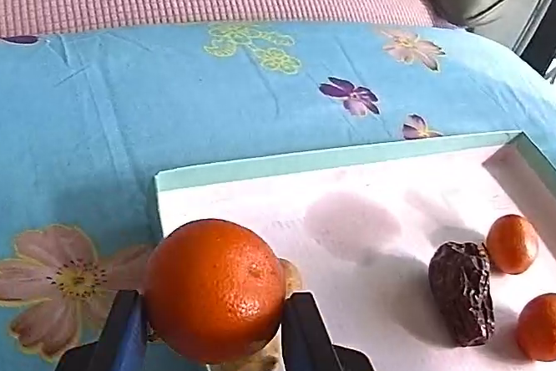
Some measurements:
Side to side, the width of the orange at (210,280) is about 3.2 cm.
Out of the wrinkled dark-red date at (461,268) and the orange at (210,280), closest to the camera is the orange.
